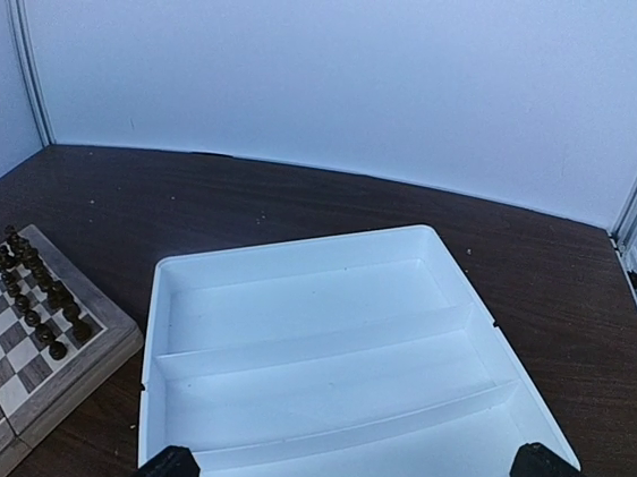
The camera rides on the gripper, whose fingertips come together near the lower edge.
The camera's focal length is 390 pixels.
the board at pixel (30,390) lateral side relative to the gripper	left
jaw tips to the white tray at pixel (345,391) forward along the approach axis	158 millimeters
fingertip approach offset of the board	103 millimeters
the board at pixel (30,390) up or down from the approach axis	down
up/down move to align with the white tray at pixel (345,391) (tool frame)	down by 111 millimeters
